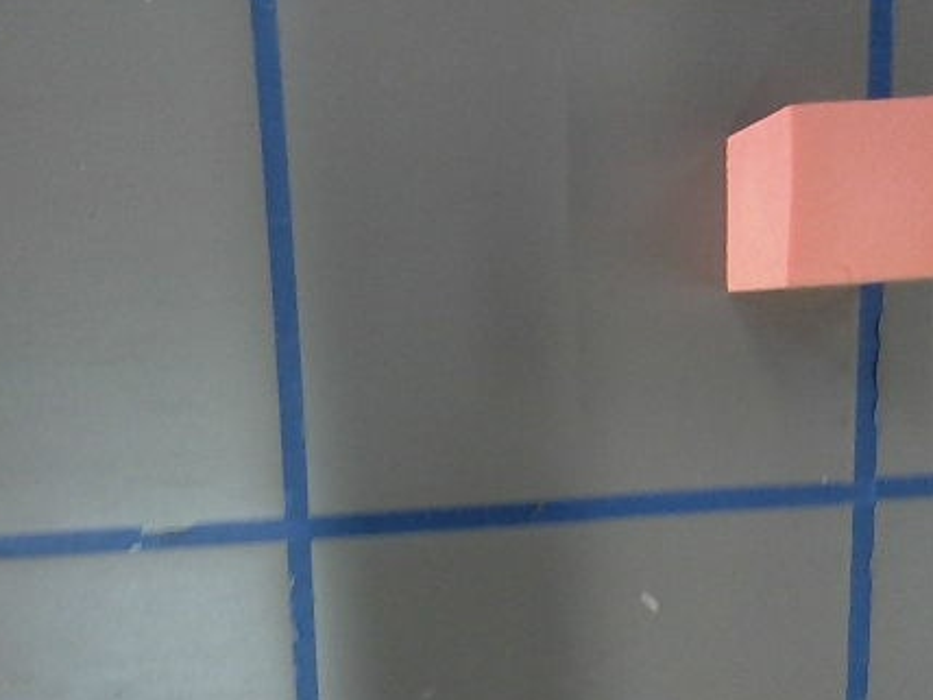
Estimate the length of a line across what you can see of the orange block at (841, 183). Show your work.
Real span ≈ 5.9 cm
Endpoints: (837, 104), (847, 282)
Span in pixels = √((847 - 837)² + (282 - 104)²) = 178 px
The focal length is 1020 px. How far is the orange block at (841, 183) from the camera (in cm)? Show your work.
Depth = focal length · real span / span in pixels = 1020 · 5.9 / 178 = 33.8 cm
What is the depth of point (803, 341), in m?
0.413
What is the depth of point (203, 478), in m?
0.409
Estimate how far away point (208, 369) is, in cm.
40.2
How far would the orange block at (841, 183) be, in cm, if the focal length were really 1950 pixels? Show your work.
Depth = focal length · real span / span in pixels = 1950 · 5.9 / 178 = 64.6 cm
